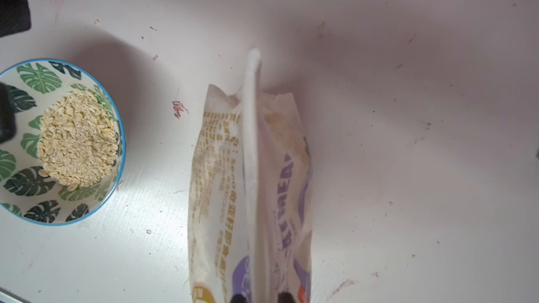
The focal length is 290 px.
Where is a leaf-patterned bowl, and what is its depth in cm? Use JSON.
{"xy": [31, 180], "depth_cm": 25.0}
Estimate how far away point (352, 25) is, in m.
0.268
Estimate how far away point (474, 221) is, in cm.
28.1
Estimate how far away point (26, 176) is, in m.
0.249
